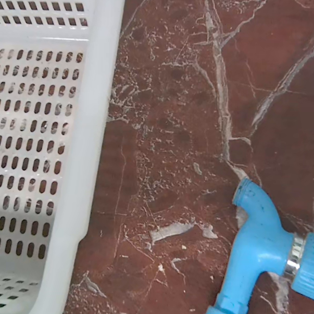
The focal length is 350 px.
Q1. I need to know if the point at (208, 197) is closer than 100 mm to the camera. Reply YES or NO.
A1. NO.

Q2. Check if the blue plastic tap at (271, 258) is closer to camera than the point at (25, 114). Reply YES or NO.
A2. YES.

Q3. Which is closer: the point at (51, 97), the point at (236, 291)?
A3. The point at (236, 291).

Q4. Depth check: which is nearer the camera, the point at (251, 248) or the point at (180, 38)?
A4. The point at (251, 248).

